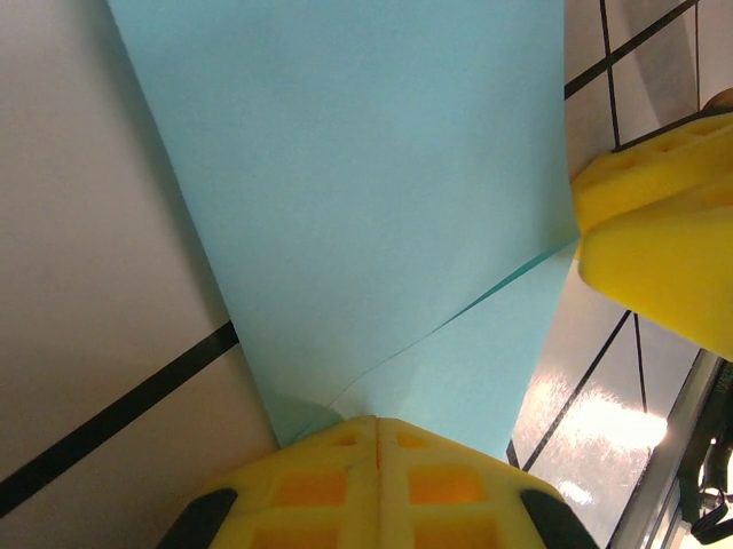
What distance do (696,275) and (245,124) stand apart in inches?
3.71

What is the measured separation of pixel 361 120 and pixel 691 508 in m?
0.349

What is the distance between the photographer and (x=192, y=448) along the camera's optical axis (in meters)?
0.071

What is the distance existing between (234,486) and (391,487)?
0.075 feet

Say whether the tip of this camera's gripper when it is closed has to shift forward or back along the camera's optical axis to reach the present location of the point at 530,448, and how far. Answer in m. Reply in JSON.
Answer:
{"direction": "forward", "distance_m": 0.052}

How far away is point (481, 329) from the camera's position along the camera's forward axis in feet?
0.385

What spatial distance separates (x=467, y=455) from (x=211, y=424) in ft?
0.137

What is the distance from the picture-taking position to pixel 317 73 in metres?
0.077

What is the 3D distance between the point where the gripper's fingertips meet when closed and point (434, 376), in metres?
0.023

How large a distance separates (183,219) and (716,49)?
286mm

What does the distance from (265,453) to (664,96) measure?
0.697 ft

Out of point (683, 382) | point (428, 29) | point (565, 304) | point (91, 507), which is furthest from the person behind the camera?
point (683, 382)

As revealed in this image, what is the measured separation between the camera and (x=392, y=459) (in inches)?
2.86

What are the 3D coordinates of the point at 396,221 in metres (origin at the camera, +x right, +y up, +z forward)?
(0.007, 0.011, 0.093)

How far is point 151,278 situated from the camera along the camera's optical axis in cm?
6.4

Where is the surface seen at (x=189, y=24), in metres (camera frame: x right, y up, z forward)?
(-0.024, 0.035, 0.062)

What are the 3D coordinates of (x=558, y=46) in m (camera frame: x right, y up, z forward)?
(0.053, 0.063, 0.123)

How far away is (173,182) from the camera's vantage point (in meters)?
0.064

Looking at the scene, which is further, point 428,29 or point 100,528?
point 428,29

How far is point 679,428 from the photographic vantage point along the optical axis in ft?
0.873

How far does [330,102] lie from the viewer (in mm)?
79

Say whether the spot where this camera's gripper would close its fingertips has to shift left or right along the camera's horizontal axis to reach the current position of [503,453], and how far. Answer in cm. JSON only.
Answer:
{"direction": "right", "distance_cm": 3.9}

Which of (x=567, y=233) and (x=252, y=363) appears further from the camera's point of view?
(x=567, y=233)

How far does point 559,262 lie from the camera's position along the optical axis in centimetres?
13.7

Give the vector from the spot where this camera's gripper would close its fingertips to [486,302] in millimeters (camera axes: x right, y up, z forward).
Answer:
(30, 28, 23)

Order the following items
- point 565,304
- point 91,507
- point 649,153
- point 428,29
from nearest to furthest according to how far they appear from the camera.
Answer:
point 91,507, point 428,29, point 649,153, point 565,304

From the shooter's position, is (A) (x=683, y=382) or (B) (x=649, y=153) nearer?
(B) (x=649, y=153)
